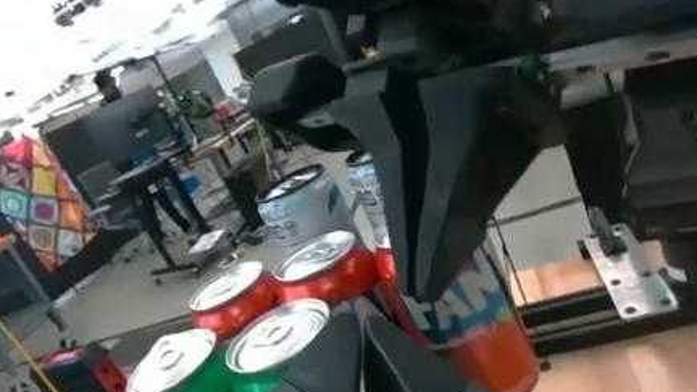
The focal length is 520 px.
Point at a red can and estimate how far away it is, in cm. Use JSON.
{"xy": [328, 271], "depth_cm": 29.5}
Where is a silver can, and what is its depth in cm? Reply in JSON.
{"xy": [302, 208], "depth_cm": 34.5}
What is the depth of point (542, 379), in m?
0.511
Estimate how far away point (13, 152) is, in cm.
498.3
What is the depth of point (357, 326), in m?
0.097
